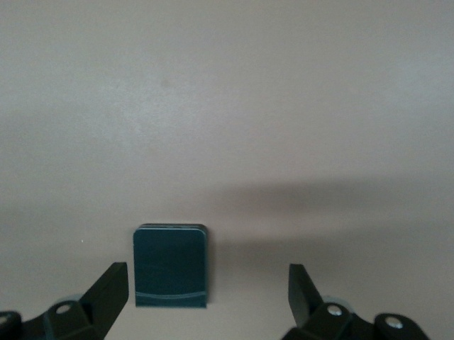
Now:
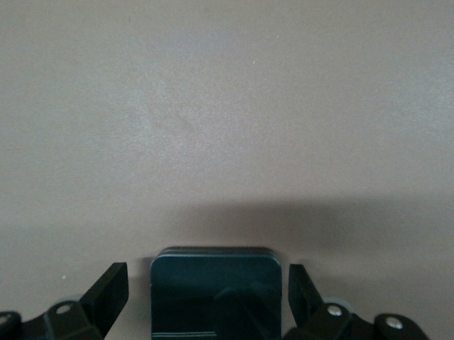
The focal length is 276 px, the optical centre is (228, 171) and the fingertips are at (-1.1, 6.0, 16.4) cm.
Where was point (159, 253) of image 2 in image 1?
[139, 226]
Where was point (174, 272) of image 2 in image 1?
[155, 241]
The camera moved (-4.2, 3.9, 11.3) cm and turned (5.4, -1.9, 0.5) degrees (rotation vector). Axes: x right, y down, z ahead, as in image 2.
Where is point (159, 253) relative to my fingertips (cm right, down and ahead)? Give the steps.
Match in image 1: (139, 226)
Lens distortion: small, but the shift is too small to rely on once the turn is undone
Depth by eye ≈ 15.8 cm
Right of the camera = (x - centre x) · depth / focal length = (159 - 228) · 15.8 / 276 = -4.0 cm
Down from the camera = (y - centre y) · depth / focal length = (253 - 171) · 15.8 / 276 = 4.7 cm
From the fingertips = (right, down, depth) - fingertips = (-4.0, 4.7, 15.8) - (-1.1, 6.0, 16.4) = (-2.9, -1.3, -0.6) cm
Would the fingertips close on that exact spot? maybe
